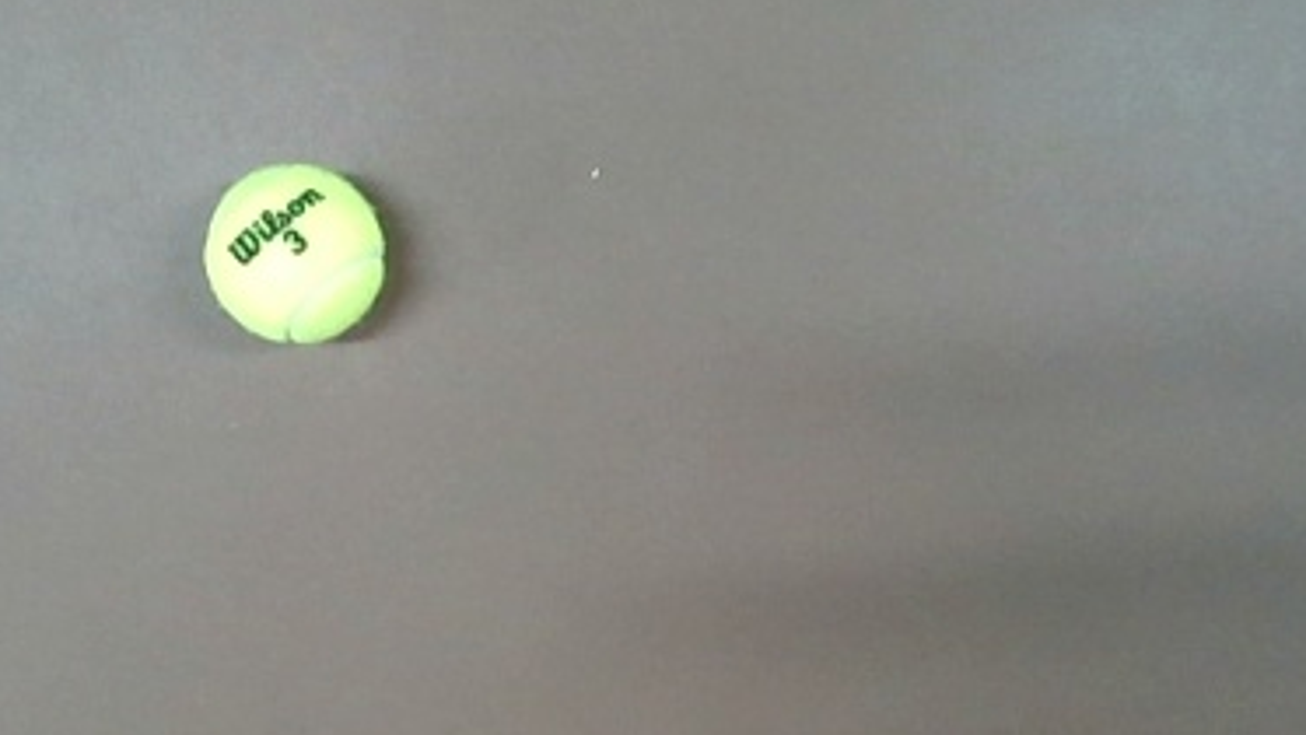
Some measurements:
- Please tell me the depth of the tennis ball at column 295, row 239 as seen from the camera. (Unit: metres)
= 0.498
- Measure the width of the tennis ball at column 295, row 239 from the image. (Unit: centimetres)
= 6.7
